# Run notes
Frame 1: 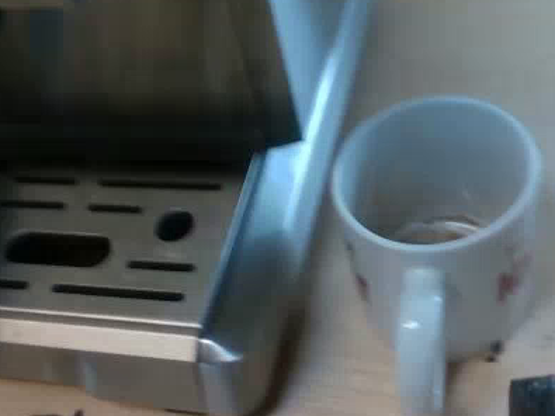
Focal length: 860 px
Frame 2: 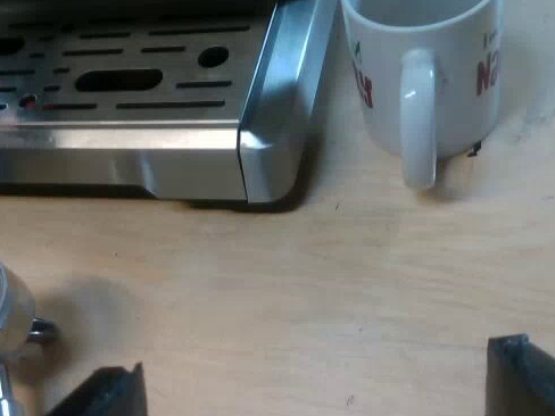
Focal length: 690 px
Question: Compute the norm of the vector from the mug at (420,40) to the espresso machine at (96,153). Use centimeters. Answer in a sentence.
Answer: distance from the mug at (420,40) to the espresso machine at (96,153) is roughly 18.9 cm

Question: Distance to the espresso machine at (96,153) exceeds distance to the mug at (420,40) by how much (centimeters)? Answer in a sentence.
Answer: The espresso machine at (96,153) sits deeper in the scene than the mug at (420,40), by 6.4 cm.

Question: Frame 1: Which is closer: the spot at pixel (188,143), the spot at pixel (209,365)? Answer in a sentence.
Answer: Weighing the spot at pixel (188,143) against the spot at pixel (209,365) for camera distance, the nearer is the spot at pixel (209,365).

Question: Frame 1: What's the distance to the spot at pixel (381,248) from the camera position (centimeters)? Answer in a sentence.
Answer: The photo places the spot at pixel (381,248) at a depth of 33.1 cm.

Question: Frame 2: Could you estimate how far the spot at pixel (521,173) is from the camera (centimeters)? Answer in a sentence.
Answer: The distance between the lens and the spot at pixel (521,173) is 38.5 cm.

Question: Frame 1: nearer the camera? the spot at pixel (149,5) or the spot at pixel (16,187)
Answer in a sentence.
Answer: Between the spot at pixel (149,5) and the spot at pixel (16,187), the lens is nearest to the spot at pixel (149,5).

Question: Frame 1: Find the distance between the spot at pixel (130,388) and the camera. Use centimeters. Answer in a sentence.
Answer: The spot at pixel (130,388) lies at roughly 39.0 cm from the camera.

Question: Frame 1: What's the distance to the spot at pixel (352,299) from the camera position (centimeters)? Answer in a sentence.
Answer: From where the picture was taken, the spot at pixel (352,299) is about 42.7 cm away.

